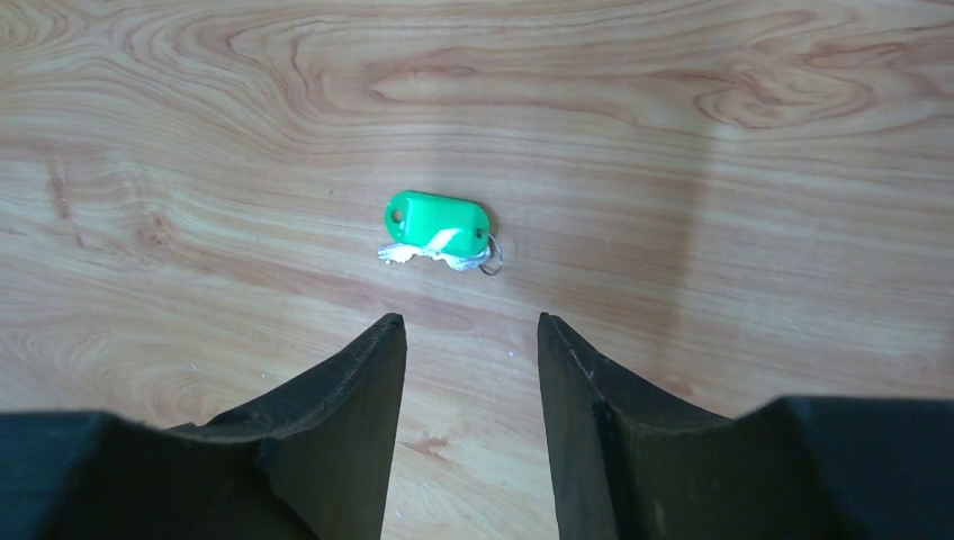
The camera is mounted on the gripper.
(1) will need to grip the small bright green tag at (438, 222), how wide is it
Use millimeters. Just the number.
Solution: 21
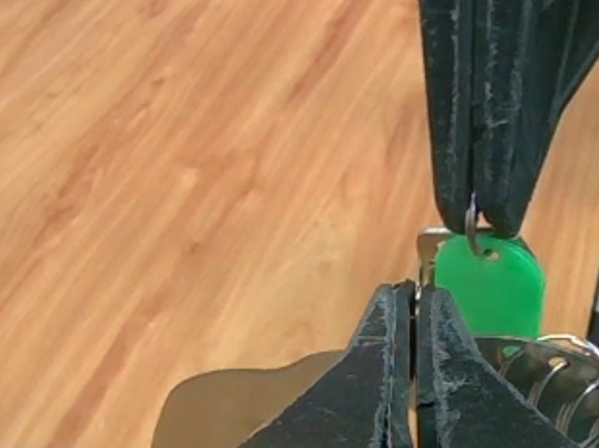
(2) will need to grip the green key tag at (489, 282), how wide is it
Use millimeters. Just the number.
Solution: 20
